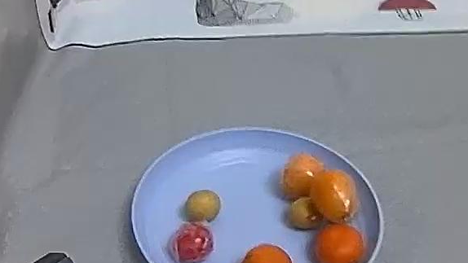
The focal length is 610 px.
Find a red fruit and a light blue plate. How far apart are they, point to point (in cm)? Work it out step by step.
Red fruit: pixel (191, 244), depth: about 45.3 cm
Light blue plate: pixel (236, 163), depth: about 55.0 cm
Offset across the image: about 6.2 cm
Depth offset = 55.0 - 45.3 = 9.7 cm
Distance = sqrt(offset across the image^2 + depth offset^2) = sqrt(6.2^2 + 9.7^2) = 11.5 cm
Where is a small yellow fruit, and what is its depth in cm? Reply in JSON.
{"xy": [205, 203], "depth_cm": 49.2}
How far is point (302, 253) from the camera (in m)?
0.48
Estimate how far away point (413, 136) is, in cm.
60.7
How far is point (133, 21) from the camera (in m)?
0.75
